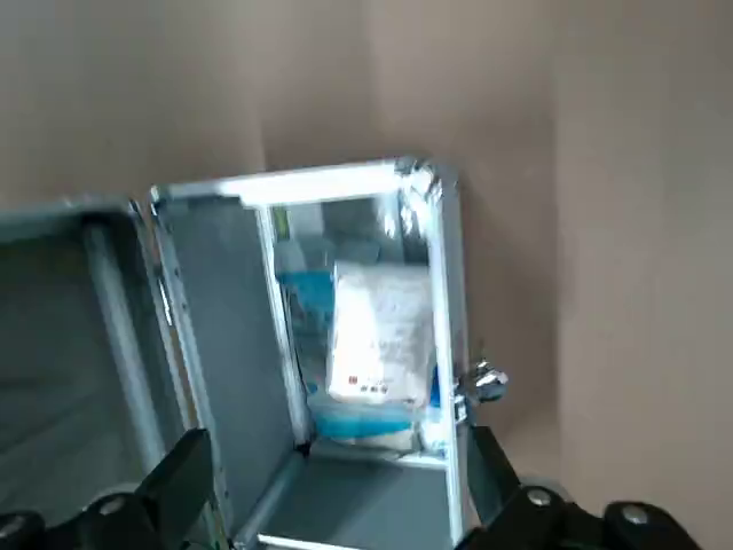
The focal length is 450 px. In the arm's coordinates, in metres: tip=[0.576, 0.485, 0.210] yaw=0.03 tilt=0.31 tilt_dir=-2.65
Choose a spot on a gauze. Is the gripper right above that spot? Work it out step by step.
Gauze: pixel (380, 332)
Spot straight below the gripper: (416, 308)
Error right in the picture ≈ -0.022 m
Error up in the picture ≈ -0.016 m
Picture right, in the arm's axes = (cos(yaw), sin(yaw)) = (cos(0.03), sin(0.03)) = (1.000, 0.030)
Picture up, in the arm's axes = (-sin(yaw), cos(yaw)) = (-0.030, 1.000)
Move = error right × picture right + error up × picture up = -0.022 × (1.000, 0.030) + (-0.016) × (-0.030, 1.000) = (-0.022, -0.017) m
Goal = tip + move = (0.576, 0.485) + (-0.022, -0.017) = (0.554, 0.468) m
Distance to move = √((-0.022)² + (-0.017)²) = 0.028 m
Lined up (within 0.02 m)? 0.028 ≥ 0.02, so no
